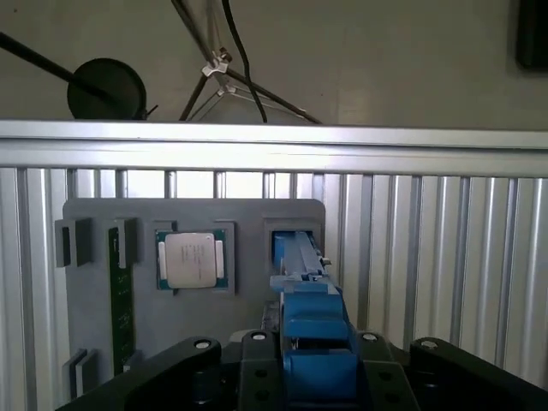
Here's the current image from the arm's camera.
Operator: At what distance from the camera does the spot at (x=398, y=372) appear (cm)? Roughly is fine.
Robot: Roughly 9 centimeters.
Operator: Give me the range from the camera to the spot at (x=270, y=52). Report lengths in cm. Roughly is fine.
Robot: 103 centimeters, roughly.
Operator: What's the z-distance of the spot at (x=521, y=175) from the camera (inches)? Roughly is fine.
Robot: Close to 11 inches.
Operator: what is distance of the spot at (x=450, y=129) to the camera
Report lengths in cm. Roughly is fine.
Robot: Looks like 27 centimeters.
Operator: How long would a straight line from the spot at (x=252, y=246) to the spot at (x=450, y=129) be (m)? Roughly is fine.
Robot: About 0.19 meters, straight-line.
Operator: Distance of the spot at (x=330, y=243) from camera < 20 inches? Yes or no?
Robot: yes
